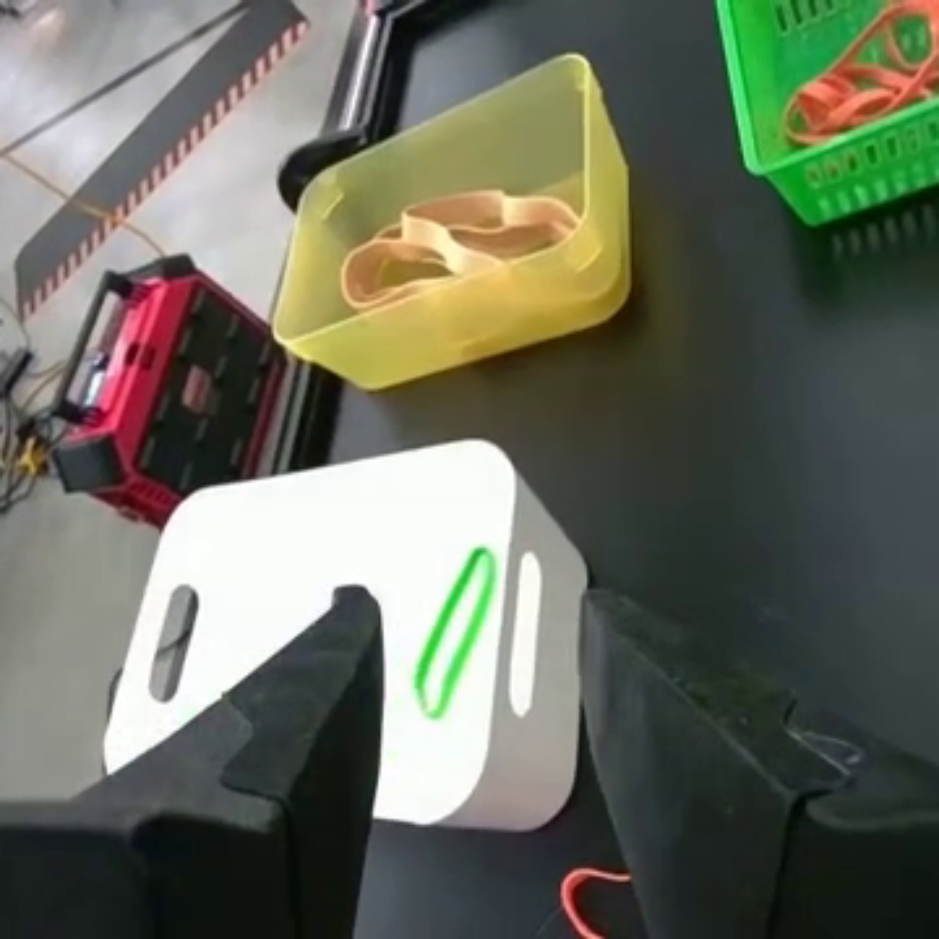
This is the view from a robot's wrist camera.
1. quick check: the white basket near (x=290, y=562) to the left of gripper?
yes
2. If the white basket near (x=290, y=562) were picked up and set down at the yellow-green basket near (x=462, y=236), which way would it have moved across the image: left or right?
right
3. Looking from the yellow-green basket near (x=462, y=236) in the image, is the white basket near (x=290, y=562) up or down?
down
